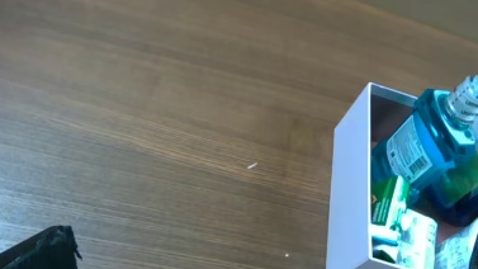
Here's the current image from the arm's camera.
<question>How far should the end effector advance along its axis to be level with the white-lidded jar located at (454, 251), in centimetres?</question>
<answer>21.1 cm.</answer>
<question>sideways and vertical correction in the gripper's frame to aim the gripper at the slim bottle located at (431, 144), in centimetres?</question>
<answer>Right: 14.5 cm, then down: 13.2 cm.</answer>
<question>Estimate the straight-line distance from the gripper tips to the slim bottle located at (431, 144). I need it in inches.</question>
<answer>12.7 in.</answer>
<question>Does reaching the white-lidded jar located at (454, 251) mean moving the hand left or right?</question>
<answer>Right.</answer>
